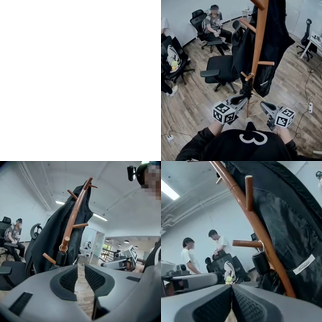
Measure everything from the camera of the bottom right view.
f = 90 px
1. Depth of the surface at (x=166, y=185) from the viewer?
Roughly 129 cm
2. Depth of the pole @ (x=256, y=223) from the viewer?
Roughly 25 cm
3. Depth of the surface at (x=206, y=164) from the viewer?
Roughly 217 cm
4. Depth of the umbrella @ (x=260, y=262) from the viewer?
Roughly 24 cm
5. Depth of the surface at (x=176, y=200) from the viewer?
Roughly 231 cm
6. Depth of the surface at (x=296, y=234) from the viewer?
Roughly 19 cm
